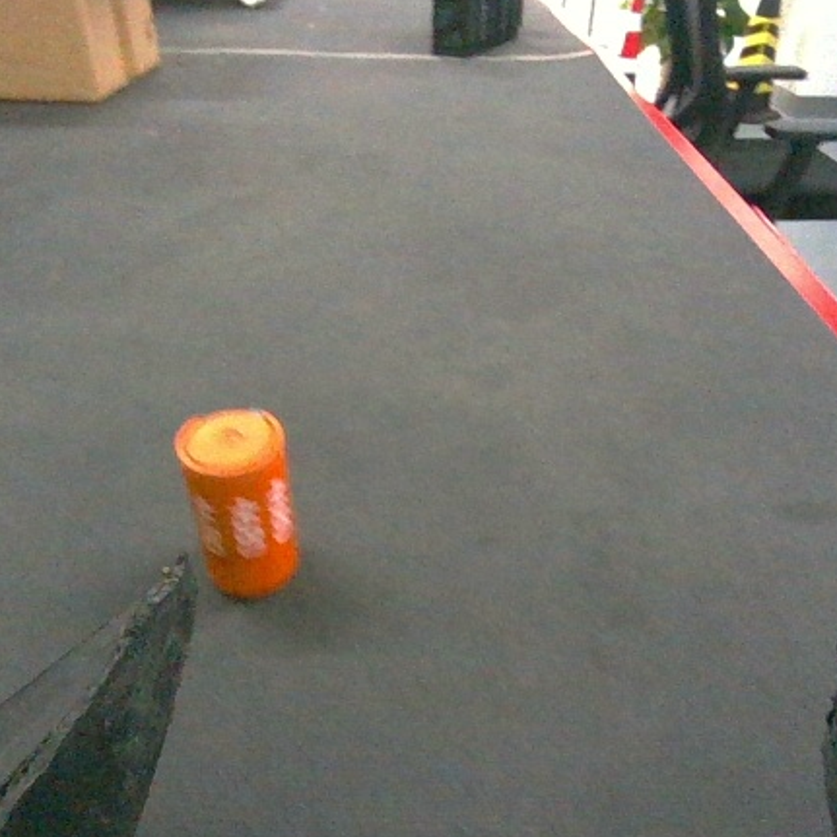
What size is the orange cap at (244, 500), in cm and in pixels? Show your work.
Physical size ~ 8.9 cm
Endpoints: (221, 409), (268, 594)
Apparent size = sqrt((268 - 221)**2 + (594 - 409)**2) = 191 px
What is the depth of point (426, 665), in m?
0.340
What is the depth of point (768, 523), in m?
0.416
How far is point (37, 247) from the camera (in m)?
0.687
